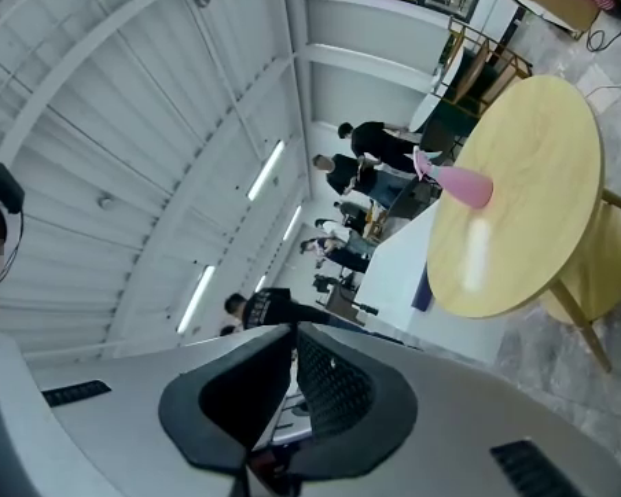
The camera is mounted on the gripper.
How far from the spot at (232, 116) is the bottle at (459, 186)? Around 242 cm.
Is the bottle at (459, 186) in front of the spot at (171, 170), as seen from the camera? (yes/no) Yes.
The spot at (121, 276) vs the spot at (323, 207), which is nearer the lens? The spot at (121, 276).
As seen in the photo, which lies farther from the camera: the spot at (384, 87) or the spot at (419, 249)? The spot at (384, 87).
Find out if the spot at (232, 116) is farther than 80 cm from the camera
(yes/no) Yes.
